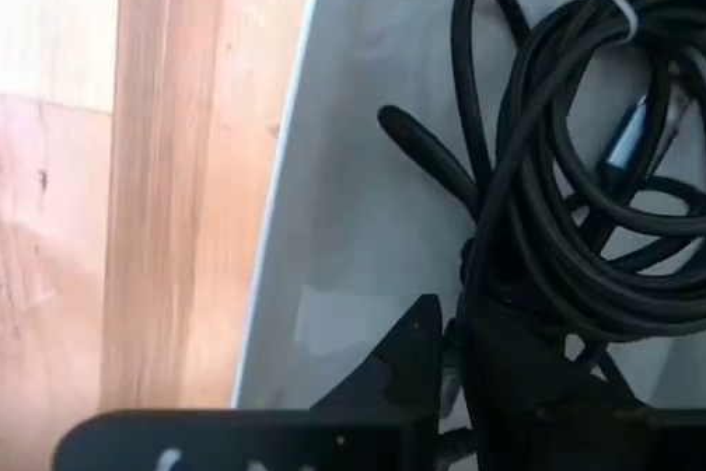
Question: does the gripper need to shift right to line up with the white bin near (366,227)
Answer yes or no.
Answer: no

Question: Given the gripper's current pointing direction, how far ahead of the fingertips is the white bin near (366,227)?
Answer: About 0.036 meters along the axis.

